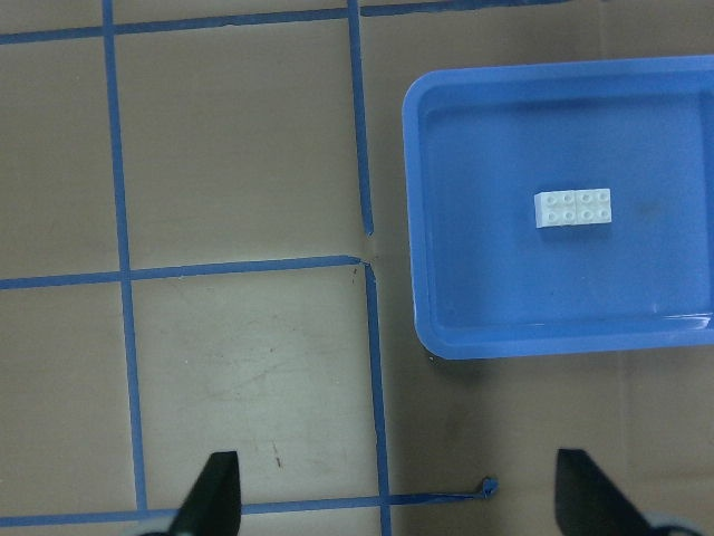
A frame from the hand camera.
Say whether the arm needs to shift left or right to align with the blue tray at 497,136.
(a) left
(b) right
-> (b) right
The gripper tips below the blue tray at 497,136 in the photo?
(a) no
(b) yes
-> (b) yes
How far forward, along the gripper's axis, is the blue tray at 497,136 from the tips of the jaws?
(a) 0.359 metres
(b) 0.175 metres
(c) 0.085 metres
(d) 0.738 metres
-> (a) 0.359 metres
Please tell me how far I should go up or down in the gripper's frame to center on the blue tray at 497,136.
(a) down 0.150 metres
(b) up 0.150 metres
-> (b) up 0.150 metres
